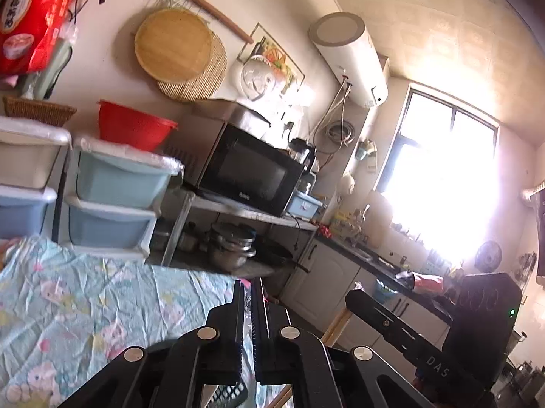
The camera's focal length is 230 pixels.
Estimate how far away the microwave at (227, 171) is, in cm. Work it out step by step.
True size ≈ 24.9 cm
Opposite edges: (217, 194), (246, 132)
Apparent size = √((246 − 217)² + (194 − 132)²) = 68 px
Distance = focal length × true size ÷ apparent size = 230 × 24.9 ÷ 68 = 84.2 cm
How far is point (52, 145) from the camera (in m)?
0.42
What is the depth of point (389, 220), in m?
1.79
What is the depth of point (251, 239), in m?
1.15
